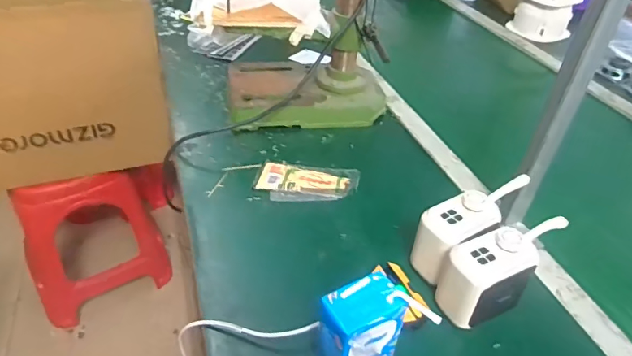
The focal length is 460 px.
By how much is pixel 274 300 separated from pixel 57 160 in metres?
1.288

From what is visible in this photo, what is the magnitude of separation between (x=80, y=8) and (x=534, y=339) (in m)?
1.434

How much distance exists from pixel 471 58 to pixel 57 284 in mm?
1498

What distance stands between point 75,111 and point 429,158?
4.144 feet

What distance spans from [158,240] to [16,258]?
523mm

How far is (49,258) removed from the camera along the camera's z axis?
4.038 feet

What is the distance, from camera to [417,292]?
0.513m

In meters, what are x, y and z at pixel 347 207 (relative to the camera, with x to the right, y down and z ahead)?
(0.043, 0.041, 0.637)

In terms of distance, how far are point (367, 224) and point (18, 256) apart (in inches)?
55.92

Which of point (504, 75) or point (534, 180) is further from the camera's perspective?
point (504, 75)

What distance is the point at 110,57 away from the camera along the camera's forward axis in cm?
150.3

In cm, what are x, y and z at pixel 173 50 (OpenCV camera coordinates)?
(-32.5, -29.0, 105.0)

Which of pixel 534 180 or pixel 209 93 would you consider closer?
pixel 534 180

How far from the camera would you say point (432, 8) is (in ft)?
5.452

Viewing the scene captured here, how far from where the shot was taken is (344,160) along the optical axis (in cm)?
74.2

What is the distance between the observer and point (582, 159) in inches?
39.73

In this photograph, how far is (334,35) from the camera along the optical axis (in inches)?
30.65

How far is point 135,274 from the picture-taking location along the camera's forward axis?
141.6cm

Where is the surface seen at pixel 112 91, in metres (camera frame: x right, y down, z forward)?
(-0.687, -0.292, 1.553)

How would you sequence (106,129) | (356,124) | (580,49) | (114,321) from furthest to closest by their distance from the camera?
(114,321) > (106,129) > (356,124) > (580,49)

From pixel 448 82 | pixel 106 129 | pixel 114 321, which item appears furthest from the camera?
pixel 448 82

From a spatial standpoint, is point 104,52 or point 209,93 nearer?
point 209,93

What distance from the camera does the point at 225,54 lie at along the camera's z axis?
1027mm
